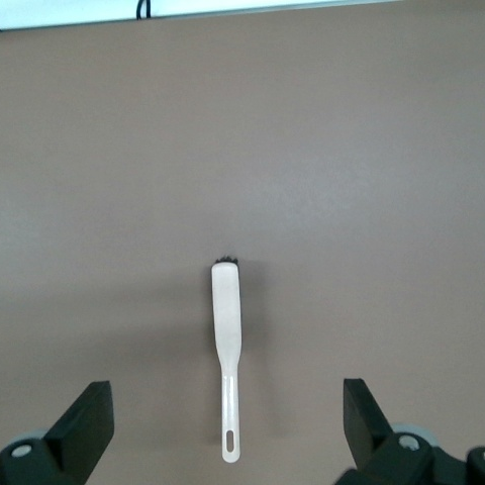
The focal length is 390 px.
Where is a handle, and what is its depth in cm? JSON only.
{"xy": [229, 379], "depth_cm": 56.9}
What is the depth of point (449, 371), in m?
0.61
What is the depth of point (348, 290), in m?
0.61
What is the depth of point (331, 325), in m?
0.61
